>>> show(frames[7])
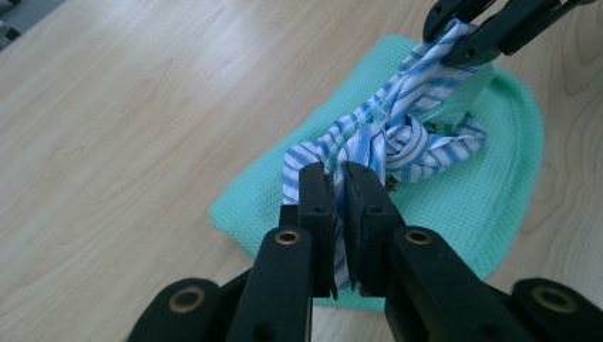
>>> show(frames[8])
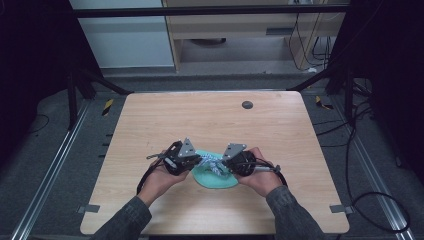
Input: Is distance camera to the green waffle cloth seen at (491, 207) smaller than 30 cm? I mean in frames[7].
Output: yes
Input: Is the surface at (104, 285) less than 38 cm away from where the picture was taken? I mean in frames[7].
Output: yes
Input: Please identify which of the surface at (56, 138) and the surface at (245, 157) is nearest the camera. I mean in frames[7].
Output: the surface at (245, 157)
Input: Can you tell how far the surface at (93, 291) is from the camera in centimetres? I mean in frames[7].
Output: around 17.7 cm
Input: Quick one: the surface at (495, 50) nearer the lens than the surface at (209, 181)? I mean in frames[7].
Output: yes
